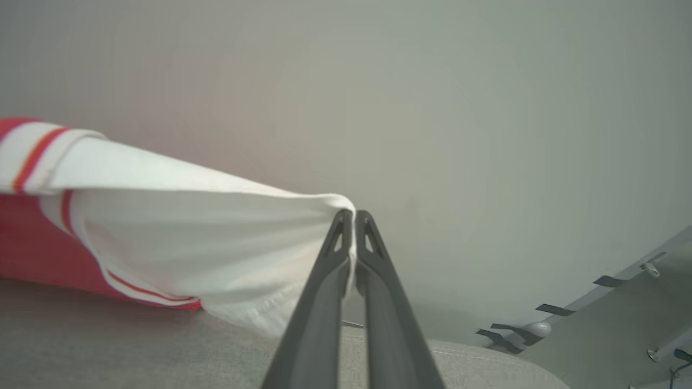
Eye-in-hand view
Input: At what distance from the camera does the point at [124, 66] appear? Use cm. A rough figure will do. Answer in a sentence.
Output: The camera sees the point at [124, 66] at a depth of 21 cm.
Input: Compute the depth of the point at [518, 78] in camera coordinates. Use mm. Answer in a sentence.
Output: The point at [518, 78] is at a depth of 206 mm.
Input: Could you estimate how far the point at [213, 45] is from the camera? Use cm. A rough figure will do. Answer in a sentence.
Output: The estimated depth of the point at [213, 45] from the camera is 19 cm.
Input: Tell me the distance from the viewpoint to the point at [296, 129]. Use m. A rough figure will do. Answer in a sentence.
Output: From where the picture was taken, the point at [296, 129] is about 0.22 m away.
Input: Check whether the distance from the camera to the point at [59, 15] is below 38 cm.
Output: Yep.
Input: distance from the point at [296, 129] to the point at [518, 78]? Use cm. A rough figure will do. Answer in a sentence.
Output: The direct distance between the point at [296, 129] and the point at [518, 78] works out to 18 cm.
